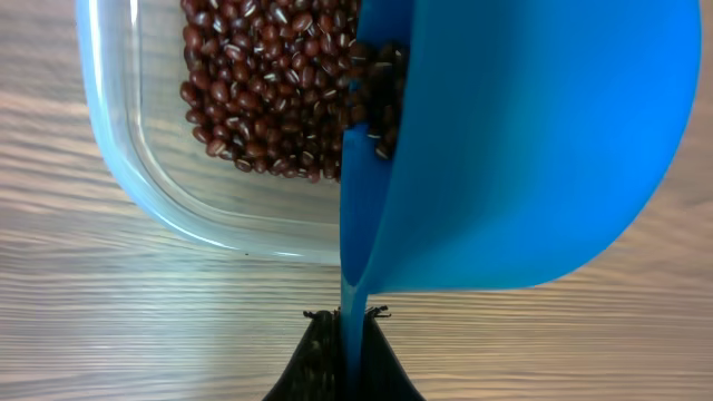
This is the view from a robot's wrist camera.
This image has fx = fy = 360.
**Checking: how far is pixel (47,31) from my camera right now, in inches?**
roughly 5.5 in

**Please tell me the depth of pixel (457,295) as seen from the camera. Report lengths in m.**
roughly 0.239 m

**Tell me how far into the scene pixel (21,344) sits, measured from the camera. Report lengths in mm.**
roughly 198 mm

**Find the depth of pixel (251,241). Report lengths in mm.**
roughly 195 mm

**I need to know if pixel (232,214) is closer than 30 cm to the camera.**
yes

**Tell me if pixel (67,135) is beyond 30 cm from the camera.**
no

